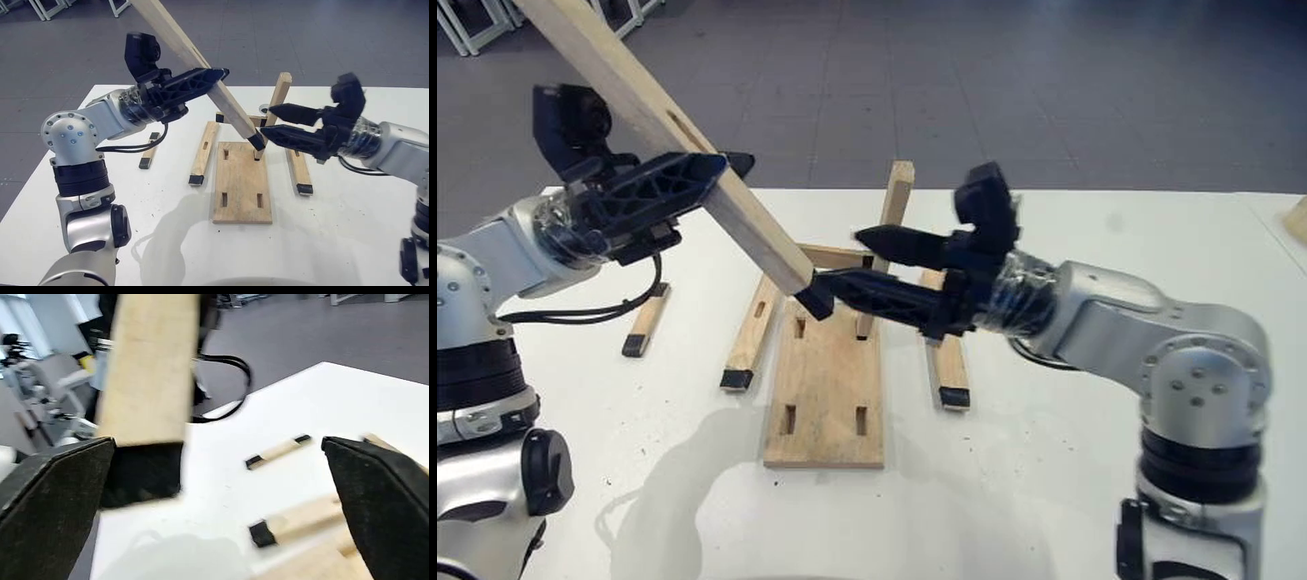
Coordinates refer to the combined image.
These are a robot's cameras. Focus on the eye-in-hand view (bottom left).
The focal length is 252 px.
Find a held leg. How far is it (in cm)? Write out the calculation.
Location: (152, 322)
Edge pixels: (110, 357), (190, 364)
Span in pixels = sqrt((190 - 110)^2 + (364 - 357)^2) = 80 px
Physical span: about 4.5 cm
Distance = focal length * physical span / span in pixels = 252 * 4.5 / 80 = 14.2 cm
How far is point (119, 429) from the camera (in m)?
0.129
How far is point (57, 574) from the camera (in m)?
0.066
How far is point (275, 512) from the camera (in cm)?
38.4
